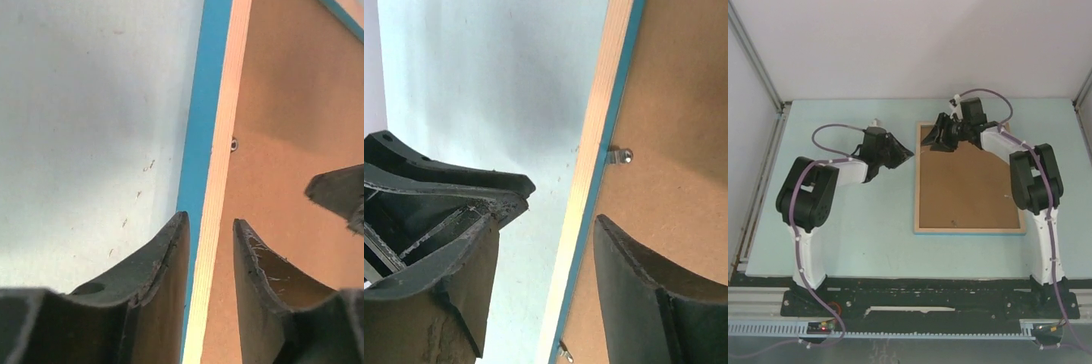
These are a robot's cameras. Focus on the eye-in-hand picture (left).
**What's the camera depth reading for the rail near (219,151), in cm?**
17.9 cm

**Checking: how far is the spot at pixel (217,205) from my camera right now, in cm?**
18.3 cm

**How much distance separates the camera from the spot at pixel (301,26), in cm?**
23.1 cm

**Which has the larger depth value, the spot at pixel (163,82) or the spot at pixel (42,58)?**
The spot at pixel (163,82)

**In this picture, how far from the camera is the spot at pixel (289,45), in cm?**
22.6 cm

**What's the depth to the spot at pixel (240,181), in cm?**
21.0 cm

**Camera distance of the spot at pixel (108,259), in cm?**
16.6 cm

